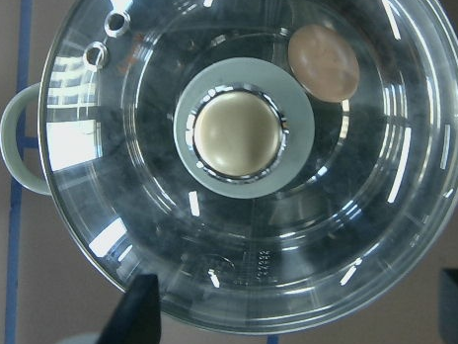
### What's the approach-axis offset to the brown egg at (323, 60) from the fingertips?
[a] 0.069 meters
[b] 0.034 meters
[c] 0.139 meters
[c] 0.139 meters

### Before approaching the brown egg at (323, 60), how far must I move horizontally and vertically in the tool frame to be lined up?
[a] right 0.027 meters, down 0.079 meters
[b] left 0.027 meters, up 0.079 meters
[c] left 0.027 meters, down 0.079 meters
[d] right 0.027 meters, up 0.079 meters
[d] right 0.027 meters, up 0.079 meters

